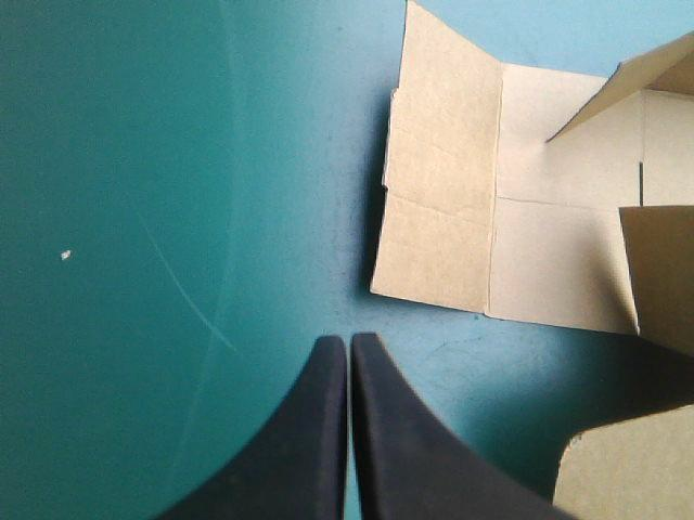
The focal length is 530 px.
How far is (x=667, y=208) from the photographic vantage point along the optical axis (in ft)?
0.955

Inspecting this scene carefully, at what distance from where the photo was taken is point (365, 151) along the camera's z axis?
0.361 m

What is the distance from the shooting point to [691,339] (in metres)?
0.295

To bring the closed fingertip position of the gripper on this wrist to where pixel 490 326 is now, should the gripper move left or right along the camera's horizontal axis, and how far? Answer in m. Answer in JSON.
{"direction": "right", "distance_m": 0.094}

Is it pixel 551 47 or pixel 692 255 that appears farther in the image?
pixel 551 47

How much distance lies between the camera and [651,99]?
383 mm

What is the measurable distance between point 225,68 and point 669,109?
0.311m

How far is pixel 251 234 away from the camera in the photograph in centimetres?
34.5

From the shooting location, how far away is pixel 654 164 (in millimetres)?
375

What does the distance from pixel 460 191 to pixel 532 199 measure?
5.1cm

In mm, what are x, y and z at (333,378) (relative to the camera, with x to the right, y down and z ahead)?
(-2, 26, 95)

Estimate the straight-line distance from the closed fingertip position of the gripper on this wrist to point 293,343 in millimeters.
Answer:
221

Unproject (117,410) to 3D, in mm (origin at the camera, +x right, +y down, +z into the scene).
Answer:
(-133, 105, 320)

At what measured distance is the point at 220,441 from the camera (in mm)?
322

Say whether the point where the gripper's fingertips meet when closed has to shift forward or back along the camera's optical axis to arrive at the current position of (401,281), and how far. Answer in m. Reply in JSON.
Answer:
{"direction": "forward", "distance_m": 0.205}

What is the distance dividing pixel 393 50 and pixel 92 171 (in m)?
0.216

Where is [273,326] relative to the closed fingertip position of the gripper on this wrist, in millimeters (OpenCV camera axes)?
(-45, 27, 216)

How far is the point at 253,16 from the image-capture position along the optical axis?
0.373 meters

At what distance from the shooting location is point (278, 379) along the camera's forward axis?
1.086 feet

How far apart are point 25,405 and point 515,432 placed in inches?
11.60

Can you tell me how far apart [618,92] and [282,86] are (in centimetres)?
21.9

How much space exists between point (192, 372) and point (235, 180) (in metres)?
0.123

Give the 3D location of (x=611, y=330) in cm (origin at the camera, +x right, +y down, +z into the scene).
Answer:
(17.4, 6.4, 35.1)
